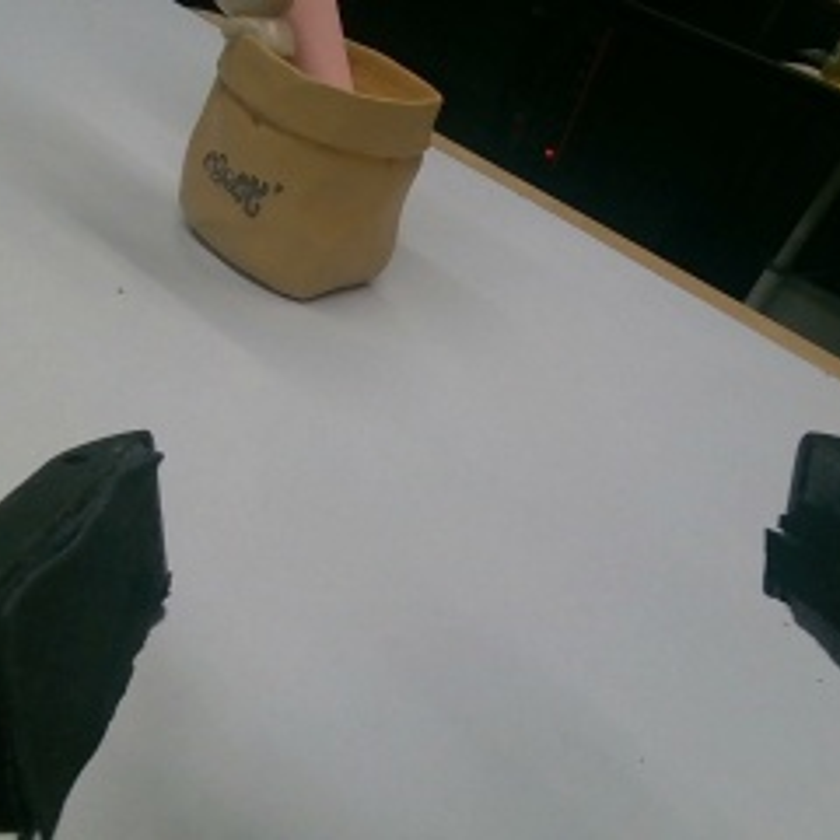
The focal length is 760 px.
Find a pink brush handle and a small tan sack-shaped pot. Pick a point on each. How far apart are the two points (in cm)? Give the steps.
Pink brush handle: at (316, 54), depth ≈ 26.3 cm
Small tan sack-shaped pot: at (306, 148), depth ≈ 24.8 cm
Gap across the image ≈ 3.8 cm
Depth gap = 26.3 - 24.8 = 1.5 cm
Distance = sqrt(gap across the image^2 + depth gap^2) = sqrt(3.8^2 + 1.5^2) = 4.1 cm
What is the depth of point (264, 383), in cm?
23.3
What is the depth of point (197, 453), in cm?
20.0
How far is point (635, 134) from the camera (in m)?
1.707
